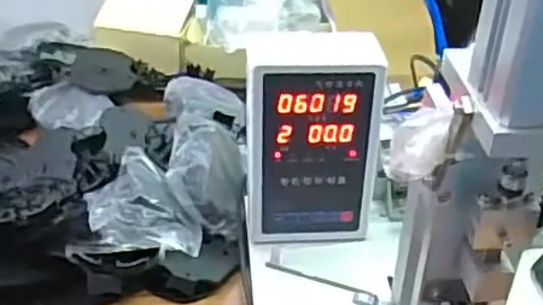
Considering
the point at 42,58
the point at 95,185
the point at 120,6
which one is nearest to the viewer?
the point at 95,185

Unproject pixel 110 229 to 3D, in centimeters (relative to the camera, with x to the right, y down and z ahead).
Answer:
(-13.6, 6.6, 60.3)

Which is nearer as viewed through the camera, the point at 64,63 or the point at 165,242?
the point at 165,242

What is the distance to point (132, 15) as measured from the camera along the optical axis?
1026 millimetres

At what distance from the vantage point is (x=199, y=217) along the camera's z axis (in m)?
0.645

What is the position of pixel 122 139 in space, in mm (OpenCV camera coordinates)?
(-158, -13, 765)

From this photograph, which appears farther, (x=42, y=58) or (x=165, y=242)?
(x=42, y=58)

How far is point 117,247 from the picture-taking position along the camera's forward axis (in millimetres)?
593

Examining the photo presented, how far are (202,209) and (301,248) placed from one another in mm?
97

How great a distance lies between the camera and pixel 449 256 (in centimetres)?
48.7

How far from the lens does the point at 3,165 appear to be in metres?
0.755

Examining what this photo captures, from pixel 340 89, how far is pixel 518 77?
224 mm

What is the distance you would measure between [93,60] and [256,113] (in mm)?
404

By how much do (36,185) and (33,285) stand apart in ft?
0.437

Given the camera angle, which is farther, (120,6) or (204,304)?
(120,6)

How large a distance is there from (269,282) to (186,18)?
545 mm

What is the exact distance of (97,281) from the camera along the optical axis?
23.08 inches

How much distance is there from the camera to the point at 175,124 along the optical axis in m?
0.719

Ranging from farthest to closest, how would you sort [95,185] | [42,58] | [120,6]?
[120,6] > [42,58] > [95,185]

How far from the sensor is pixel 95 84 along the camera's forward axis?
2.838ft

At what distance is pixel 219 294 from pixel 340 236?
0.414 feet

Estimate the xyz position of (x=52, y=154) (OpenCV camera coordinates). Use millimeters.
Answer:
(-231, 3, 759)

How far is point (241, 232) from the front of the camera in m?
0.655
